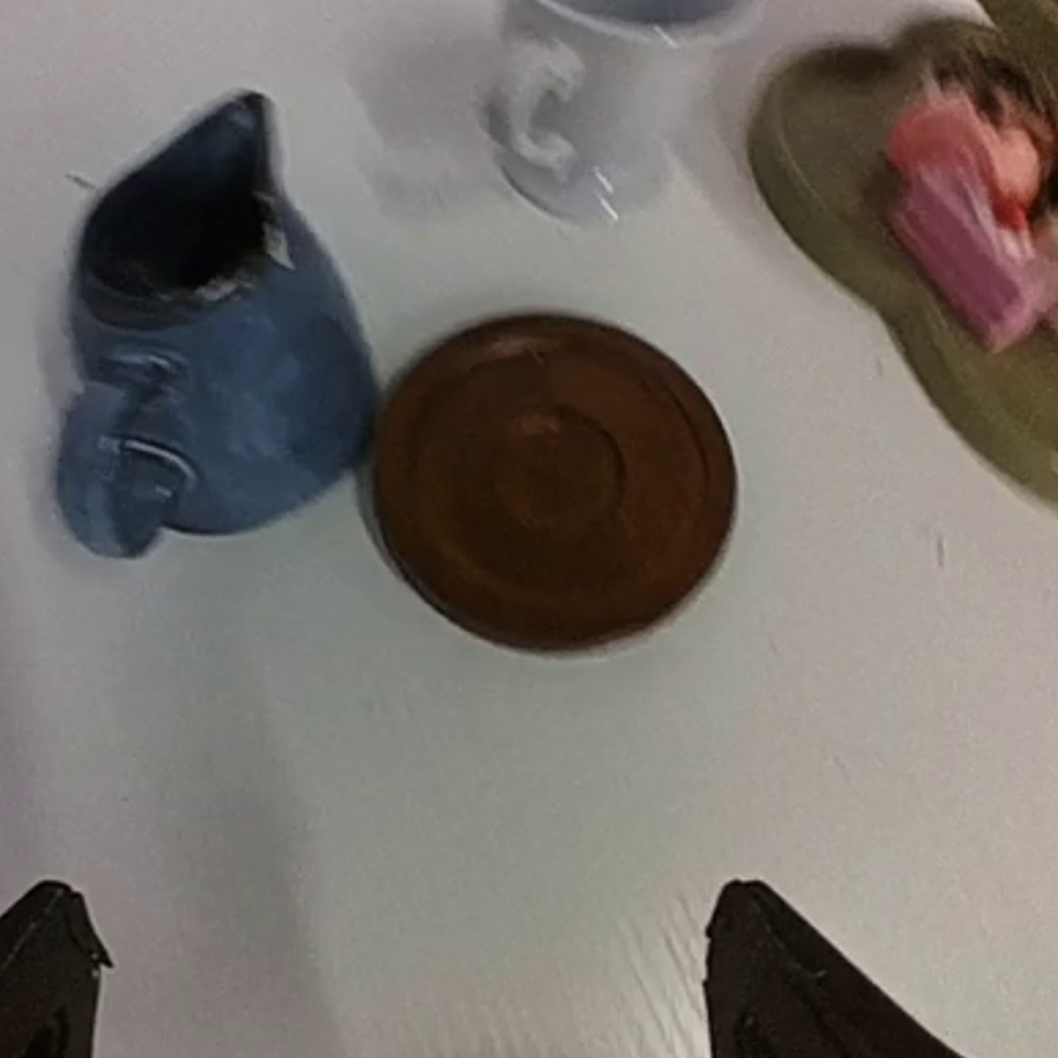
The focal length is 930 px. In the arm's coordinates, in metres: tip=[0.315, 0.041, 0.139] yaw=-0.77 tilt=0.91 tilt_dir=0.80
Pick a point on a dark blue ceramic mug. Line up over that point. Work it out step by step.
Dark blue ceramic mug: at (203, 340)
Going straight down, the gripper lands at: (407, 915)
Gap right in the image: about -0.047 m
Gap up in the image: about 0.126 m
Image right, in the arm's axes = (cos(yaw), sin(yaw)) = (cos(-0.77), sin(-0.77)) = (0.718, -0.696)
Image up, in the arm's axes = (-sin(yaw), cos(yaw)) = (0.696, 0.718)
Move = gap right * image right + gap up * image up = -0.047 * (0.718, -0.696) + 0.126 * (0.696, 0.718) = (0.054, 0.123) m
Target = tip + move = (0.315, 0.041) + (0.054, 0.123) = (0.369, 0.164) m
Length of the move = sqrt(0.054^2 + 0.123^2) = 0.134 m
Lined up before moving (within 0.02 m)? 0.134 >= 0.02, so no
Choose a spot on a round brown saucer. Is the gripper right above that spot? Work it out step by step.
Round brown saucer: at (550, 482)
Going straight down, the gripper lands at: (407, 915)
Gap right in the image: about 0.042 m
Gap up in the image: about 0.122 m
Image right, in the arm's axes = (cos(yaw), sin(yaw)) = (cos(-0.77), sin(-0.77)) = (0.718, -0.696)
Image up, in the arm's axes = (-sin(yaw), cos(yaw)) = (0.696, 0.718)
Move = gap right * image right + gap up * image up = 0.042 * (0.718, -0.696) + 0.122 * (0.696, 0.718) = (0.115, 0.058) m
Target = tip + move = (0.315, 0.041) + (0.115, 0.058) = (0.430, 0.099) m
Length of the move = sqrt(0.115^2 + 0.058^2) = 0.129 m
Lined up (within 0.02 m)? 0.129 >= 0.02, so no
